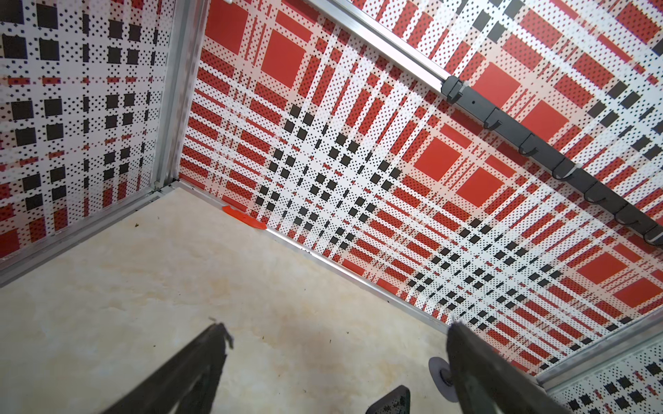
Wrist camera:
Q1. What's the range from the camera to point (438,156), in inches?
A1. Point (438,156) sits about 19.5 inches away.

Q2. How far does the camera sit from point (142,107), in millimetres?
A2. Roughly 438 millimetres.

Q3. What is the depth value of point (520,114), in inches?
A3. It's roughly 17.1 inches from the lens.

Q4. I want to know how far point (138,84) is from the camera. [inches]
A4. Maybe 16.0 inches.

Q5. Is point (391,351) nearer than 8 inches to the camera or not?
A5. No.

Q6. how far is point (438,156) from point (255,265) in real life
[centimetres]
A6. Just about 44.3 centimetres.

